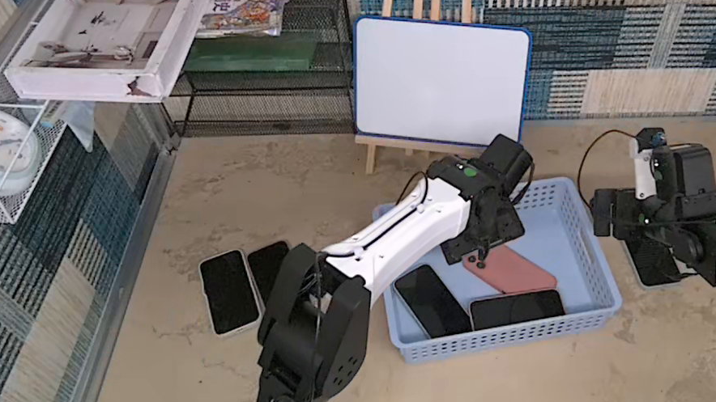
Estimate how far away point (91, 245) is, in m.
1.001
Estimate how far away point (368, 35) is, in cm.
105.4
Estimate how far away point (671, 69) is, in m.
1.180
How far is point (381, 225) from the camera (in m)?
0.630
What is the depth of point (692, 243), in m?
0.648
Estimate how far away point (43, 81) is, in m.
0.716
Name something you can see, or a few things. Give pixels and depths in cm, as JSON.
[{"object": "dark reddish phone", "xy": [650, 272], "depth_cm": 101.2}, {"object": "colourful snack packet", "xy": [245, 5], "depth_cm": 86.5}, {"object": "black wire rack", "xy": [295, 80], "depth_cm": 117.1}, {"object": "white book box", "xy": [124, 23], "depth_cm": 76.7}]
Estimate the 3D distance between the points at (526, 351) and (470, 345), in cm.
8.7
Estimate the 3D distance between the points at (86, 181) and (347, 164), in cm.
43.0
